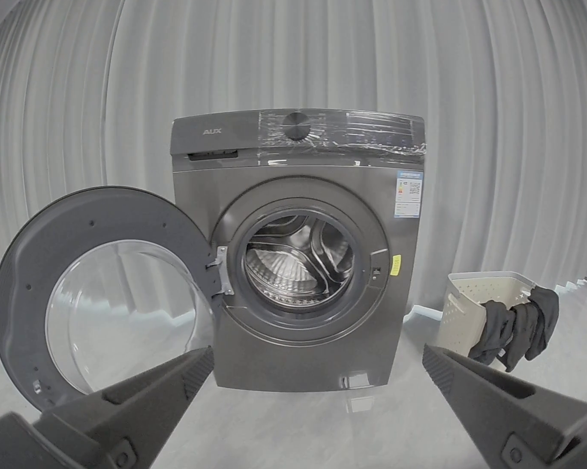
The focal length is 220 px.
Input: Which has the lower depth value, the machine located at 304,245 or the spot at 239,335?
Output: The spot at 239,335.
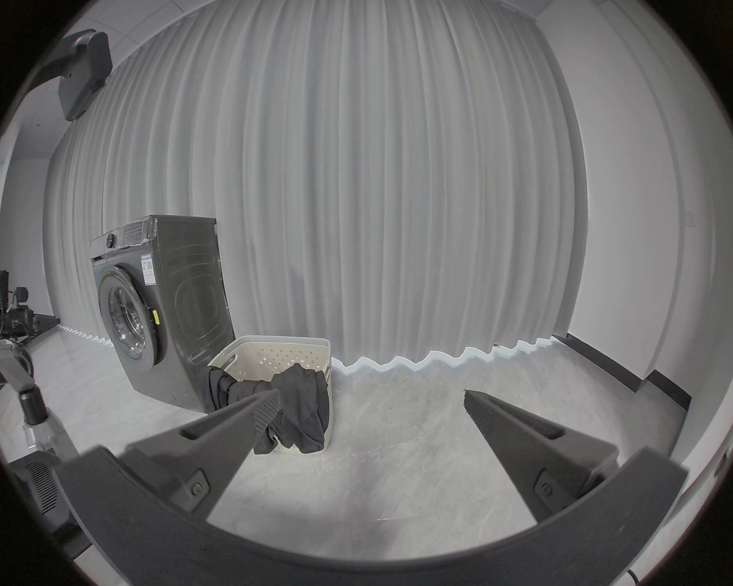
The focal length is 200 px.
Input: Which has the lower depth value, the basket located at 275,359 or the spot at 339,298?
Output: The basket located at 275,359.
